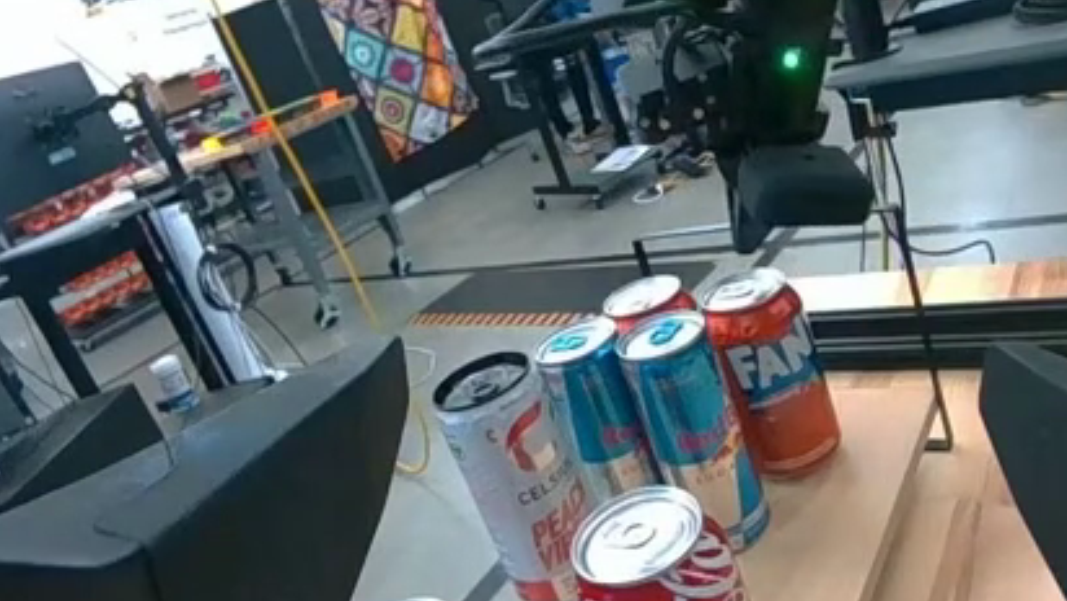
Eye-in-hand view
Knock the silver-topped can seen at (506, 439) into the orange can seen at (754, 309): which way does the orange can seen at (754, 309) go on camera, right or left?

Right

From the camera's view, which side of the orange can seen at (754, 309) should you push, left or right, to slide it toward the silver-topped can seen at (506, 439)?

Right

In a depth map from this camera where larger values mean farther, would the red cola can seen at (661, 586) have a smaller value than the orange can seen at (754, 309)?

Yes

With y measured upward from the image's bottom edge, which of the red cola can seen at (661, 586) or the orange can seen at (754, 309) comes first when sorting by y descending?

The orange can

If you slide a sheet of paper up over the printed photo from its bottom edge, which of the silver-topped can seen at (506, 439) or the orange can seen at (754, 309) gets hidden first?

The silver-topped can

